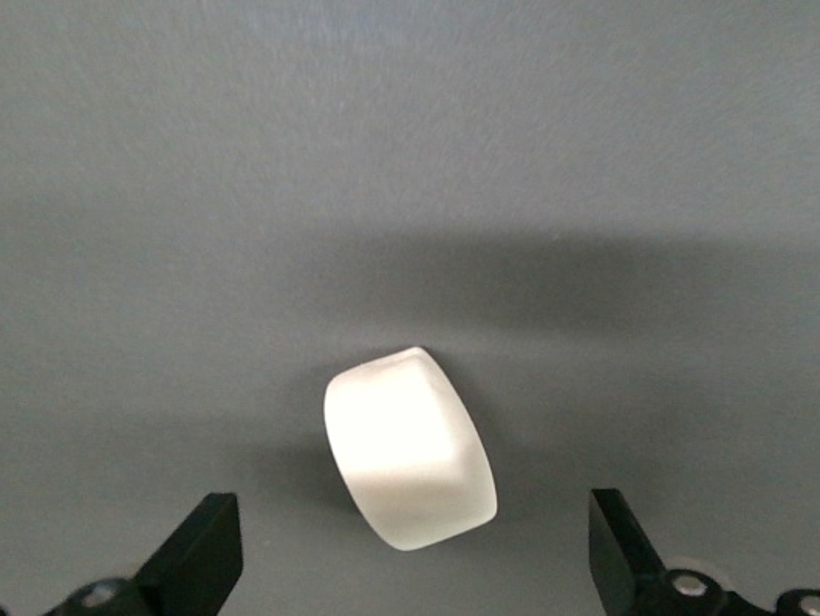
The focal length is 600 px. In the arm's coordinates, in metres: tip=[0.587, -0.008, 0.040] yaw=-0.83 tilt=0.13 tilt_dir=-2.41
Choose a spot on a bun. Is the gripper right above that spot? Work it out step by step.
Bun: pixel (407, 451)
Going straight down, the gripper lands at: (419, 513)
Offset right in the image: about -0.003 m
Offset up in the image: about 0.019 m
Image right, in the arm's axes = (cos(yaw), sin(yaw)) = (cos(-0.83), sin(-0.83)) = (0.675, -0.738)
Image up, in the arm's axes = (-sin(yaw), cos(yaw)) = (0.738, 0.675)
Move = offset right * image right + offset up * image up = -0.003 * (0.675, -0.738) + 0.019 * (0.738, 0.675) = (0.012, 0.015) m
Goal = tip + move = (0.587, -0.008) + (0.012, 0.015) = (0.599, 0.007) m
Distance to move = sqrt(0.012^2 + 0.015^2) = 0.019 m
Lined up (within 0.02 m)? 0.019 < 0.02, so yes
